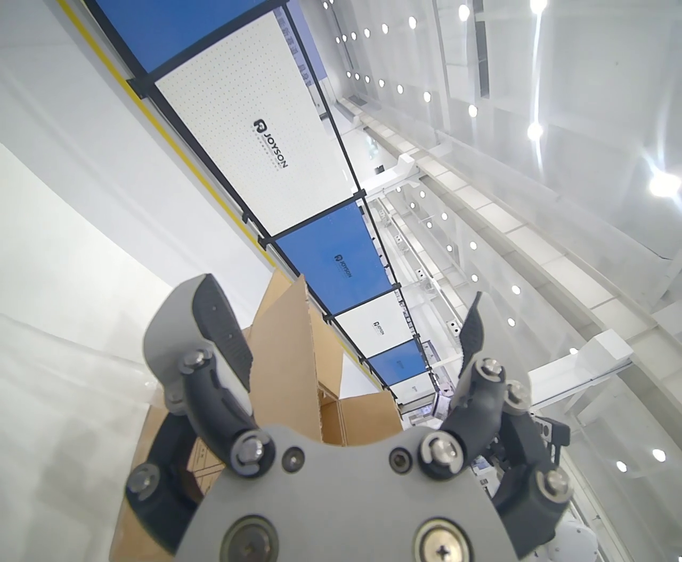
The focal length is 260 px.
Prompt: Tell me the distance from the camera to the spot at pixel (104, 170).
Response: 1.13 m.

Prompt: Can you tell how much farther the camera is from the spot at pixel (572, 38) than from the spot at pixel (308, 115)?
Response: 1.14 m.

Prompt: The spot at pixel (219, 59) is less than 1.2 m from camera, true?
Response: No.

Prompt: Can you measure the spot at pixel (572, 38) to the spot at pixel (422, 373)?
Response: 5.70 m.

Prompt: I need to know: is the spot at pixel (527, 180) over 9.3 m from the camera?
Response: No.

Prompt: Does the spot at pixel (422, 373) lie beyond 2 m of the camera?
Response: Yes.

